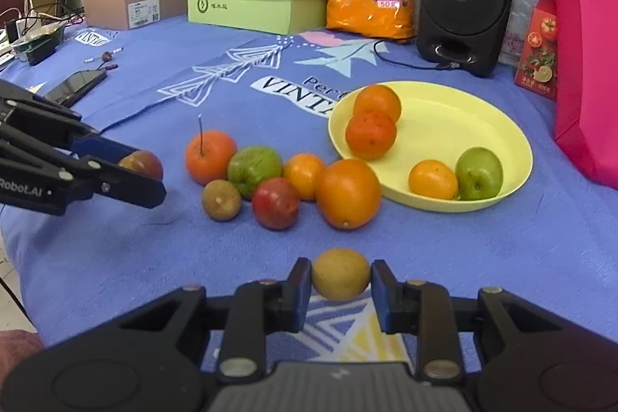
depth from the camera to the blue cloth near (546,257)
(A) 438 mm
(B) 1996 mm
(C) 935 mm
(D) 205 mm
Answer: (D) 205 mm
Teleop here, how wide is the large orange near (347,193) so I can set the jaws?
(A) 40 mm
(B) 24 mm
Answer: (A) 40 mm
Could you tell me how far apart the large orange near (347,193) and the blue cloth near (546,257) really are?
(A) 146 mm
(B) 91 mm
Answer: (A) 146 mm
